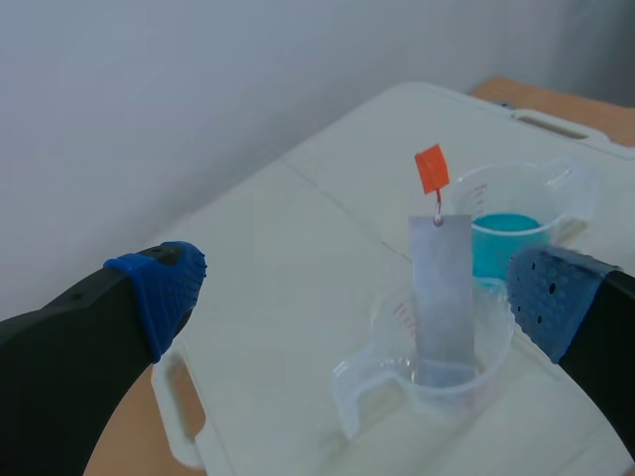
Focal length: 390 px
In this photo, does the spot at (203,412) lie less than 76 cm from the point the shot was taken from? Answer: yep
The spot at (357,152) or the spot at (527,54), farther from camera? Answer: the spot at (527,54)
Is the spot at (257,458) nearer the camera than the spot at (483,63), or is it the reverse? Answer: the spot at (257,458)
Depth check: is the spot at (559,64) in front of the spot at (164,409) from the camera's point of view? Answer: nope
